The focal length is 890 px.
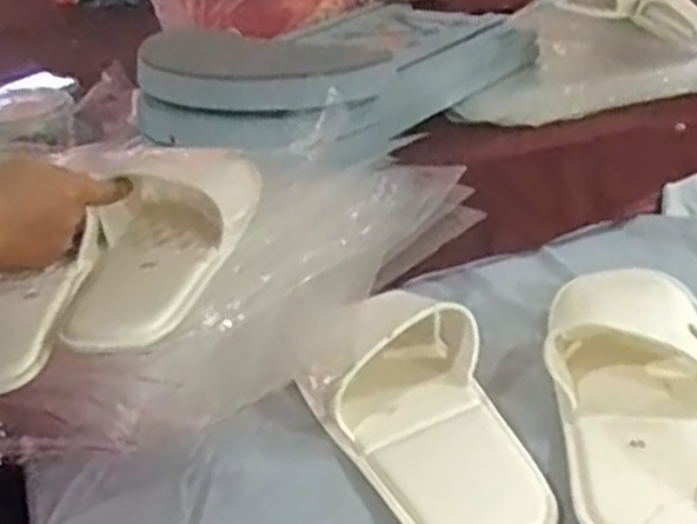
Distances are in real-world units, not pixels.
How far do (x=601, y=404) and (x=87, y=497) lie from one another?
0.335 metres

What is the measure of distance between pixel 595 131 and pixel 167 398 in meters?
0.622

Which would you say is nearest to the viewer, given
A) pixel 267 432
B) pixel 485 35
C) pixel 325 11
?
pixel 267 432

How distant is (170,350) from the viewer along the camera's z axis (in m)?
0.590

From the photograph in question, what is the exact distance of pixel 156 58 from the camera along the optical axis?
3.330 ft

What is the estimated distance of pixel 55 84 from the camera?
1241 millimetres

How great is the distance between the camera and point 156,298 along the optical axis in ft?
1.971

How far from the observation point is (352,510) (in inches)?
21.08

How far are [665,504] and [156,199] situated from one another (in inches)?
16.81

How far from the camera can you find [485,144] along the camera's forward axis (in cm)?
97.5

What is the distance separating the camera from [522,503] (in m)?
0.514

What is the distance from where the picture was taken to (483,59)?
1.161 meters

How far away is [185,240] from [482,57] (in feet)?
2.076

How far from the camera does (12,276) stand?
0.646m

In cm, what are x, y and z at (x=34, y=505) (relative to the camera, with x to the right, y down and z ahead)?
(-19.9, 15.5, 58.7)

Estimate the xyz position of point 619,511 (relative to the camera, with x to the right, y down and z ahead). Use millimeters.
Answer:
(153, 140, 499)

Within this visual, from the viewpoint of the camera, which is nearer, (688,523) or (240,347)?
(688,523)

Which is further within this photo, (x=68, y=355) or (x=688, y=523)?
(x=68, y=355)

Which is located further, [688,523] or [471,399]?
[471,399]

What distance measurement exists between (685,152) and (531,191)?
0.672 feet

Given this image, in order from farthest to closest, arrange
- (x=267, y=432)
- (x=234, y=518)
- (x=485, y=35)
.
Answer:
(x=485, y=35) → (x=267, y=432) → (x=234, y=518)

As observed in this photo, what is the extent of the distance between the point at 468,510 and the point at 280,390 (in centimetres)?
15.4

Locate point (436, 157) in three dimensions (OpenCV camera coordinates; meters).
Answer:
(0.090, -0.107, 0.909)
